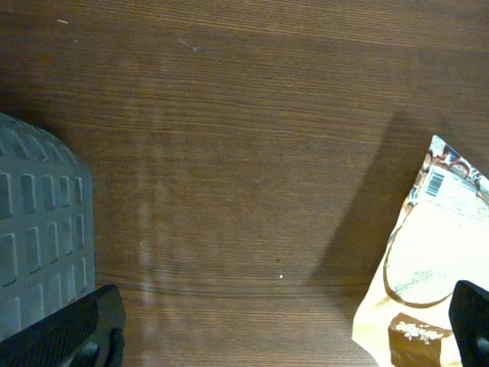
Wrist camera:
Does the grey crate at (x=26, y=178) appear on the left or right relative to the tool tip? left
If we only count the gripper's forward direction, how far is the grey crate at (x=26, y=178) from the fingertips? about 12.2 centimetres
